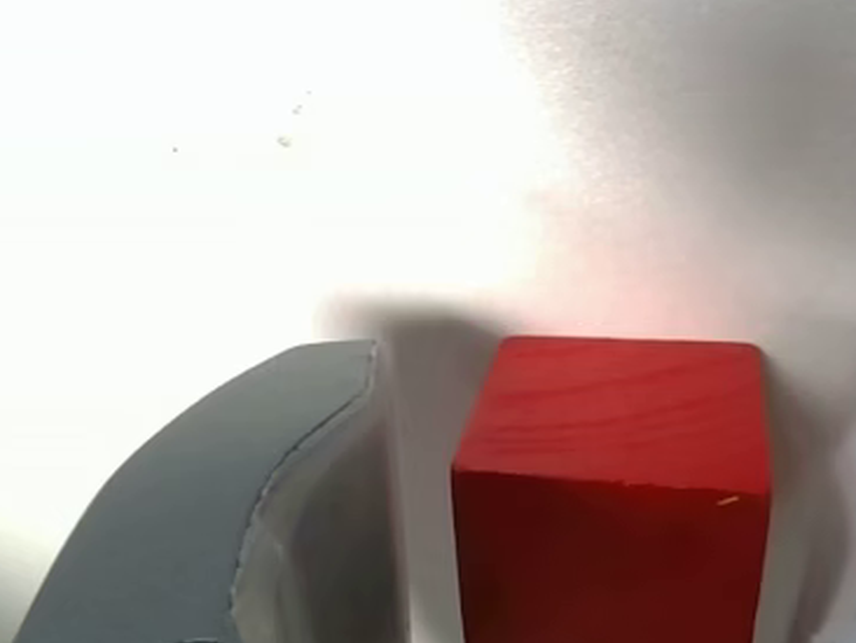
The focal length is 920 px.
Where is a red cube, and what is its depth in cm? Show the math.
Location: (611, 466)
Opposite edges: (455, 518), (766, 527)
Size in the image = sqrt((766 - 455)^2 + (527 - 518)^2) = 311 px
Physical size: about 3.9 cm
Distance = focal length * physical size / size in the image = 920 * 3.9 / 311 = 11.5 cm
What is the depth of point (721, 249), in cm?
13.4
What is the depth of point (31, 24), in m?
0.15
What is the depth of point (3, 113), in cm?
15.8
